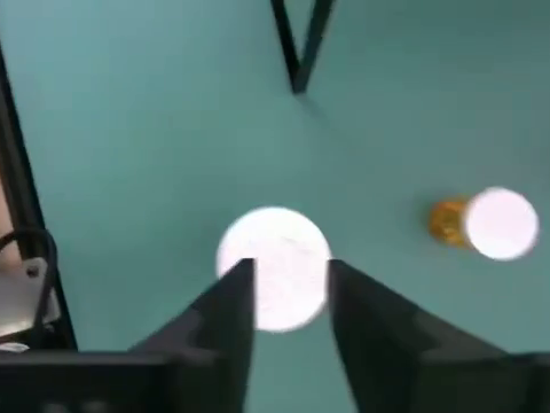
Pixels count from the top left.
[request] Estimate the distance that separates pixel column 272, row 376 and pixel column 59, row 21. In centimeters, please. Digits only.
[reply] 34.2
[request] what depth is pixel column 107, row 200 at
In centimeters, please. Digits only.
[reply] 29.7
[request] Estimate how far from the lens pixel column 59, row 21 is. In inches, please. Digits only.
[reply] 11.8
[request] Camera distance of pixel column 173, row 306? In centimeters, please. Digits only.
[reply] 29.7
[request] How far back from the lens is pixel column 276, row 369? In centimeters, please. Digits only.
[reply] 30.0
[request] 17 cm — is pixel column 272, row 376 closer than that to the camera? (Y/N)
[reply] N.
